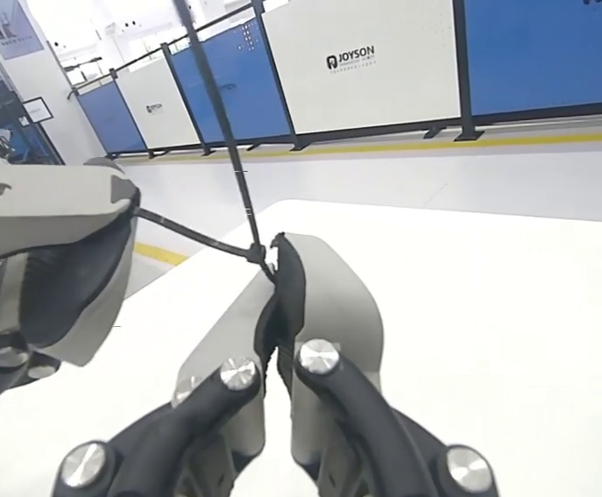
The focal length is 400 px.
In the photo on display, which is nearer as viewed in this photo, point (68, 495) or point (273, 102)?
point (68, 495)

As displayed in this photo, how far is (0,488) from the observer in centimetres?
32.7

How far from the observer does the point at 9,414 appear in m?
0.408

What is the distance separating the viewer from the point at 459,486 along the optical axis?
65mm

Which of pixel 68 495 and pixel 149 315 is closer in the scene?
pixel 68 495

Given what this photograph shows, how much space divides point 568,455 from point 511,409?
0.039 m

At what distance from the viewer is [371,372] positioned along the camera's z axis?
91 millimetres

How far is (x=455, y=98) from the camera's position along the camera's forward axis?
233.0cm

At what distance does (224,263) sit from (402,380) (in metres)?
0.321

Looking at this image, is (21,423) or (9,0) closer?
(21,423)

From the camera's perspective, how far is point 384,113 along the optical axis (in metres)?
2.690

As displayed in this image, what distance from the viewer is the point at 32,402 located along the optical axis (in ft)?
1.356

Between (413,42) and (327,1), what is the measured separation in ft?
2.114

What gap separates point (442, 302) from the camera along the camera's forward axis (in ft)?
1.176

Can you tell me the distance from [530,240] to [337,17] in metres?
2.604

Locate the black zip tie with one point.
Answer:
(211, 91)

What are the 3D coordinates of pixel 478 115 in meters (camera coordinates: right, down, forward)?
(1.040, -0.772, 2.278)

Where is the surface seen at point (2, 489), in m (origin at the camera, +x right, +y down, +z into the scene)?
(-0.253, 0.205, 0.326)
